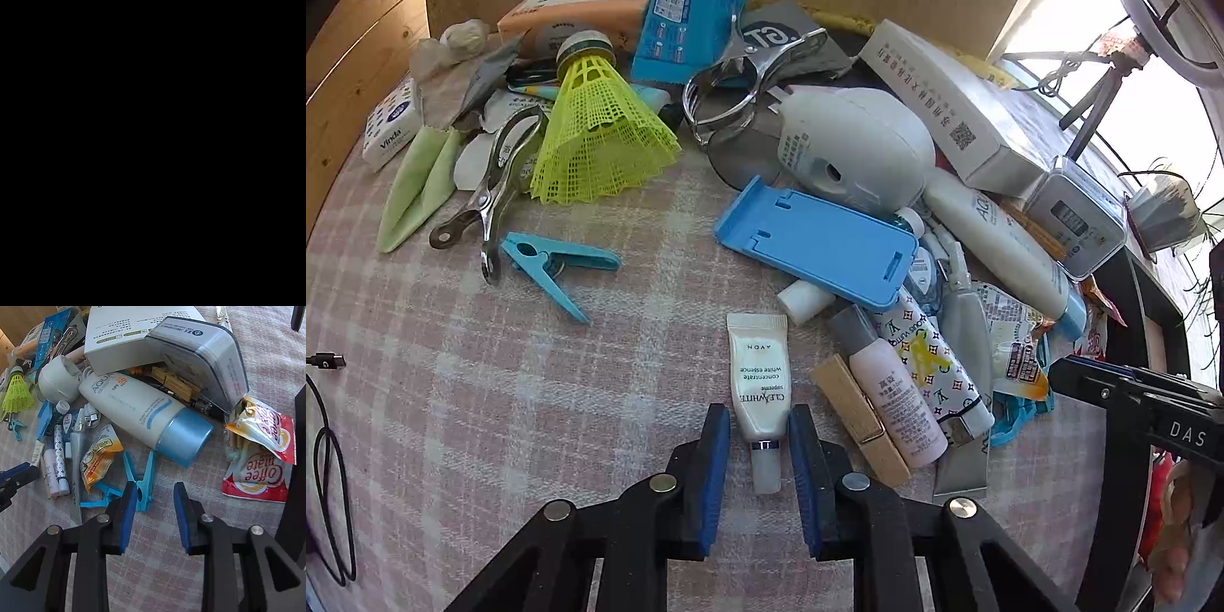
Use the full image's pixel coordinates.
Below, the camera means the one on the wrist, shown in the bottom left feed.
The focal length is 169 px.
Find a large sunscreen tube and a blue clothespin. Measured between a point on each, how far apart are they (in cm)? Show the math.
Large sunscreen tube: pixel (143, 413), depth ≈ 12.6 cm
Blue clothespin: pixel (145, 479), depth ≈ 13.4 cm
Difference in the image plane ≈ 5.1 cm
Depth difference = 13.4 − 12.6 = 0.8 cm
Straight-line distance = √(difference in the image plane² + depth difference²) = √(5.1² + 0.8²) = 5.2 cm
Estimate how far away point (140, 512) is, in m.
0.141
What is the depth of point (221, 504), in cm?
12.3
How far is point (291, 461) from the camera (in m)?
0.085
